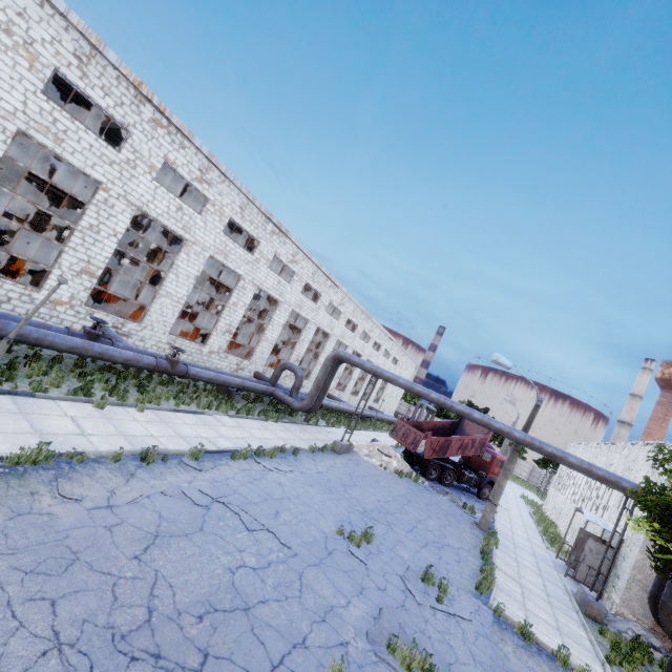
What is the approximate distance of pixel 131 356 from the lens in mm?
13211

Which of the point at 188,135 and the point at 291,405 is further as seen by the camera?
the point at 291,405

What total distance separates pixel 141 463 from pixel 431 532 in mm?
11133

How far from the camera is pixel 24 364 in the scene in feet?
34.9

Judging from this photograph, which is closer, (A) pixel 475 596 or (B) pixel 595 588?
(A) pixel 475 596

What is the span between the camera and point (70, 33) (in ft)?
39.0

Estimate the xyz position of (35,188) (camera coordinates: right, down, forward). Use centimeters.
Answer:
(-4046, -1984, 4519)

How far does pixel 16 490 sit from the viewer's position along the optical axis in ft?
19.1

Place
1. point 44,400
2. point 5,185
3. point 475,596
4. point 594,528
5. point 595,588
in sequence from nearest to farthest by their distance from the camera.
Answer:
point 44,400 < point 475,596 < point 595,588 < point 594,528 < point 5,185

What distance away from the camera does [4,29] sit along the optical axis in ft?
35.1

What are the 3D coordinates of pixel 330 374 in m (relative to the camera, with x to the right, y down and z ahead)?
(-0.37, 2.43, 21.34)

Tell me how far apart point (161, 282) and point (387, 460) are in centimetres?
1678

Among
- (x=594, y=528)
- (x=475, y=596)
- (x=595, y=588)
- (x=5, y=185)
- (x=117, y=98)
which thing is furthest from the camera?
(x=5, y=185)

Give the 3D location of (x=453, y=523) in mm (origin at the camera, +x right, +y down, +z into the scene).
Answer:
(5651, 9047, 16219)

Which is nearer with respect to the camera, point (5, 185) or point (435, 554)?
point (435, 554)

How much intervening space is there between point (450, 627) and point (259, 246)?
20.7 metres

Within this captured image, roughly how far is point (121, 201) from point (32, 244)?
19.2 meters

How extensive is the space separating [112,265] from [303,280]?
20.6m

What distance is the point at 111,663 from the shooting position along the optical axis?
4027 mm

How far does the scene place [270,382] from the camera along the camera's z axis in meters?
23.0

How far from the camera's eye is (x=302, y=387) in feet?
108

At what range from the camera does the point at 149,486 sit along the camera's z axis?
773 centimetres

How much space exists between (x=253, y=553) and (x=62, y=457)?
4615mm
